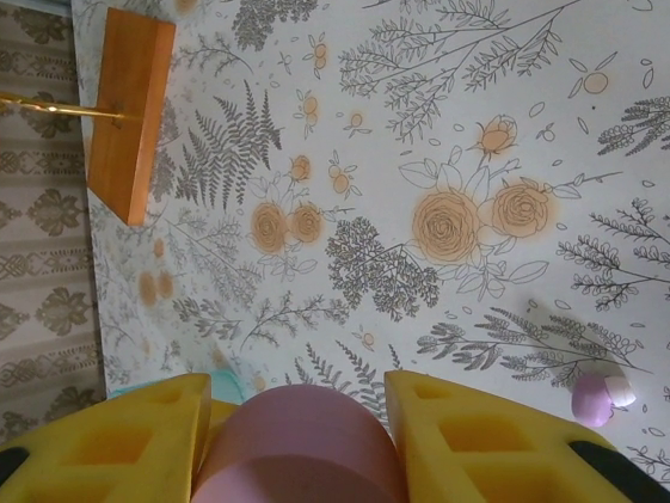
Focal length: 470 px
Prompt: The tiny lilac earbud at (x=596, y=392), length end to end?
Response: 2.6 centimeters

